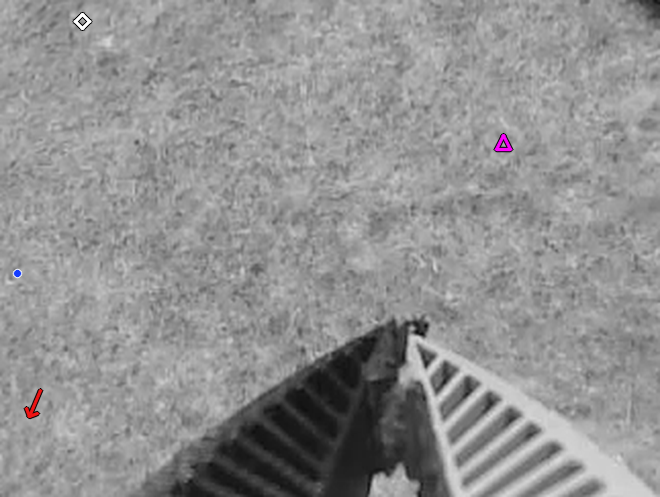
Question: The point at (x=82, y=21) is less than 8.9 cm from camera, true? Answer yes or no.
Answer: no

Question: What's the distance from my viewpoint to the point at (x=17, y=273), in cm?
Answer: approximately 20.9 cm

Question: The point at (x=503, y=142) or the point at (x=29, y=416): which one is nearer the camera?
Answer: the point at (x=503, y=142)

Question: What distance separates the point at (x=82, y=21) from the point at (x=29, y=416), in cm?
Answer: approximately 9.1 cm

